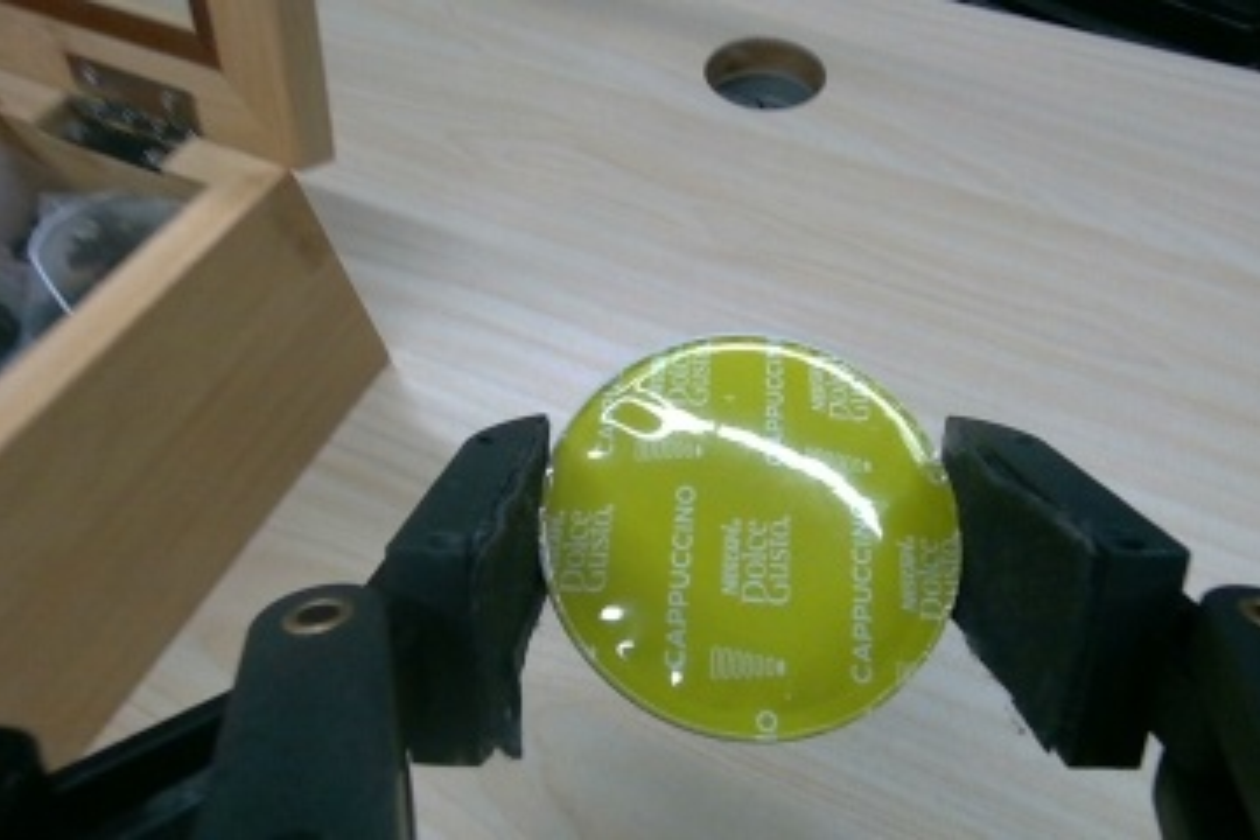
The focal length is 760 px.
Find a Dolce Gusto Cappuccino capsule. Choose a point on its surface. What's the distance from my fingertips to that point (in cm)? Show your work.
Where the fingertips would meet: at (737, 463), depth: about 11.2 cm
Dolce Gusto Cappuccino capsule: at (754, 547), depth: about 8.3 cm
Ahead = object depth - fingertip depth = 8.3 - 11.2 = -2.9 cm
Right of the fingertips: about 0.0 cm
Down from the fingertips: about 0.7 cm
Total distance = sqrt(ahead^2 + right^2 + down^2) = sqrt((-2.9)^2 + 0.0^2 + 0.7^2) = 3.0 cm
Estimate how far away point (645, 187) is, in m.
0.276
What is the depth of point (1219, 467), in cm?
21.4
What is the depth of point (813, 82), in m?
0.323
